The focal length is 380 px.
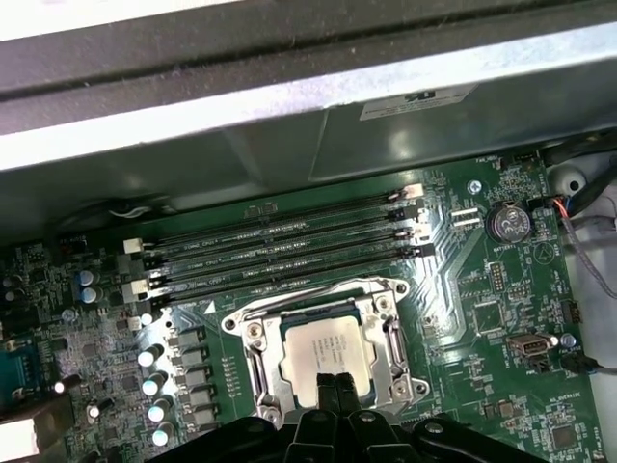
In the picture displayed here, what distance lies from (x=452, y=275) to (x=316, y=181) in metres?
0.09

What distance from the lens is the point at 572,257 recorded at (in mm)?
228

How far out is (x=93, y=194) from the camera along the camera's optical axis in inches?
5.77

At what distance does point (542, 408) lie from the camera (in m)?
0.21

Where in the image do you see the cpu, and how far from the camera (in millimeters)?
[326,359], 197 millimeters

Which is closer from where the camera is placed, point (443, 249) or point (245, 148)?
point (245, 148)

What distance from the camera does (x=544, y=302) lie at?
0.696 ft

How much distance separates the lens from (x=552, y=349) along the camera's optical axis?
8.33 inches

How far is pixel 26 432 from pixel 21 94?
17.8 centimetres

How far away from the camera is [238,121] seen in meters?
0.06

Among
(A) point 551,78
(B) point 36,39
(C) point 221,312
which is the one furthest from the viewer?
(C) point 221,312

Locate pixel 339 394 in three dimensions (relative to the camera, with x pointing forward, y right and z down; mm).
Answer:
(131, 11, 54)

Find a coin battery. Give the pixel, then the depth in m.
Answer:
(509, 225), 0.206 m

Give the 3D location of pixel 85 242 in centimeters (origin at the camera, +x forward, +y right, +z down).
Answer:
(20.1, -11.9, 0.3)

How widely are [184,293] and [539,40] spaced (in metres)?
0.18

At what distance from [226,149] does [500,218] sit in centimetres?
15.8

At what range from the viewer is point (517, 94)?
113 mm

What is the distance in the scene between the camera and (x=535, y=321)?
21.1 cm

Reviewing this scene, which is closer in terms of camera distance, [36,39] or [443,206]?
[36,39]
